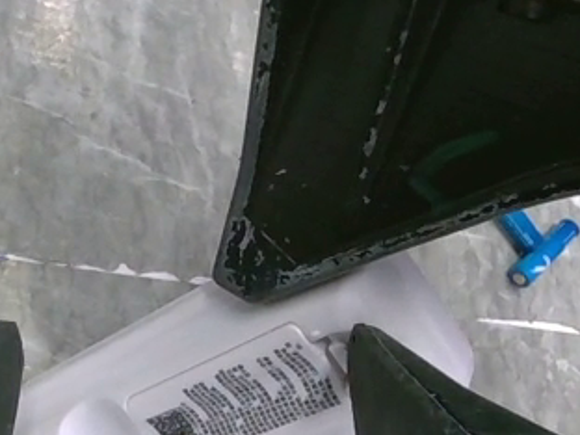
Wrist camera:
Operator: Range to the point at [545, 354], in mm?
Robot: 340 millimeters or so.
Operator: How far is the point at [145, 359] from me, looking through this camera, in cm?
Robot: Looks like 17.0 centimeters.
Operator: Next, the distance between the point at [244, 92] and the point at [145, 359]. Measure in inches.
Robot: About 5.4 inches apart.
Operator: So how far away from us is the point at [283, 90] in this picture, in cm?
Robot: About 13.8 centimeters from the camera.
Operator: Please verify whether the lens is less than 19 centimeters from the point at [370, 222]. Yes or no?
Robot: yes
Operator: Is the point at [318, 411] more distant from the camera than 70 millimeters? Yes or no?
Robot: yes
